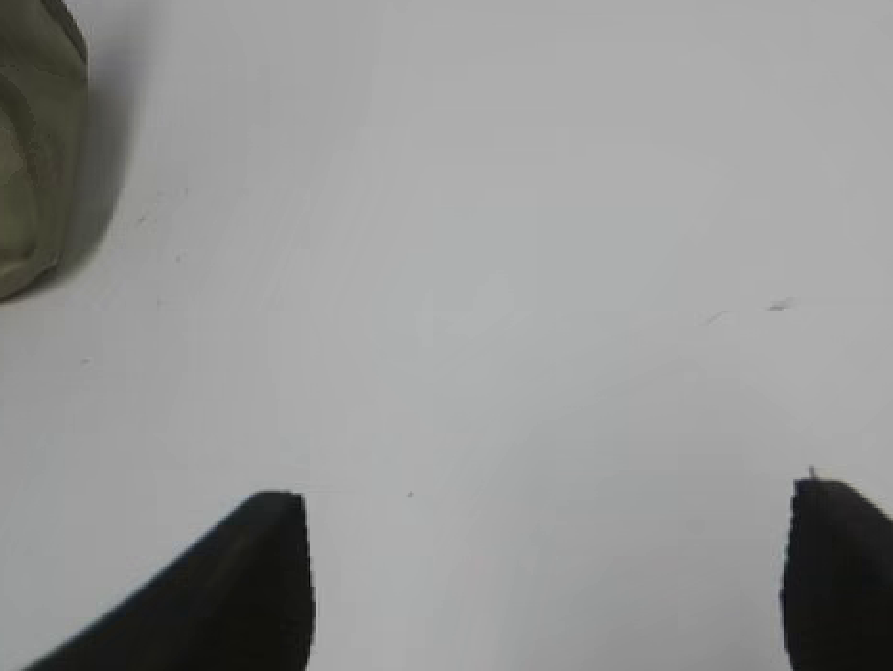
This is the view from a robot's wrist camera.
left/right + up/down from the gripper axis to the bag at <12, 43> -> 19.9 cm to the left / 3.7 cm up.
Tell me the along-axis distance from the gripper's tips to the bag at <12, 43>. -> 28.4 cm.
